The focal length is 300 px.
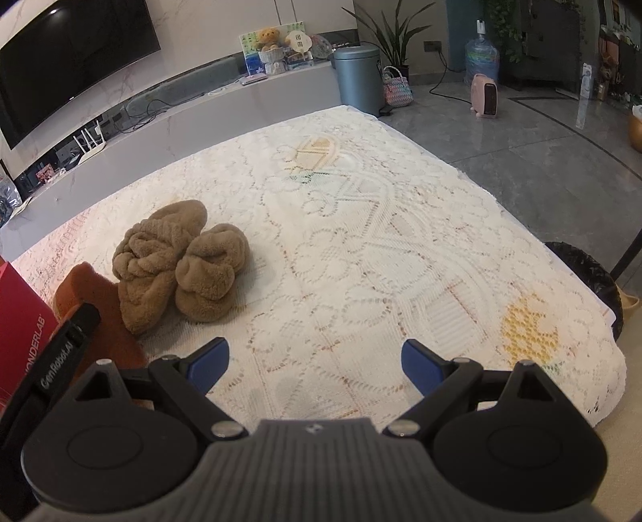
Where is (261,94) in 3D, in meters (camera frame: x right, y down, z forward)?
(-0.280, -0.883, 1.315)

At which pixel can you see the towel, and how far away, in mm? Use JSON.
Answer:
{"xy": [180, 265], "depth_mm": 199}

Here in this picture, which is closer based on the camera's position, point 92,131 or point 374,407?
point 374,407

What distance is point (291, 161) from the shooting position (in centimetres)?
35.9

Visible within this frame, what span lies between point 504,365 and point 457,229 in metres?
0.124

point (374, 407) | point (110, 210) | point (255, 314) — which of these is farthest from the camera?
point (110, 210)

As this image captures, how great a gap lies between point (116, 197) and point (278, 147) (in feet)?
0.971

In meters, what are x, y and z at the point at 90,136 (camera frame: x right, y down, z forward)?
(-1.300, -0.760, 1.224)

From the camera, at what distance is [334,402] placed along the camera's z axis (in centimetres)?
16.0

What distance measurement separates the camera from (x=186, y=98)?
1.380m

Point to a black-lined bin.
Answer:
(582, 273)

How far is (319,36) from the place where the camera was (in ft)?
4.407

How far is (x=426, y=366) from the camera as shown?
9.6 cm

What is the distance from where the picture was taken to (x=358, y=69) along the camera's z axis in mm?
1186

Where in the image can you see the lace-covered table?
[361,241]

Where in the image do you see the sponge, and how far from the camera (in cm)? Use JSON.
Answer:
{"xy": [92, 293], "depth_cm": 17.2}

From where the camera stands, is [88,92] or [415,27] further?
[415,27]

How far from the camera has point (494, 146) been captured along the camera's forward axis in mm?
1045

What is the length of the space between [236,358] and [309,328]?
2.11 inches

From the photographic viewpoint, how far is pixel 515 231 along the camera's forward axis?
217 millimetres

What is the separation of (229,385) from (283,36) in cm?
173.0
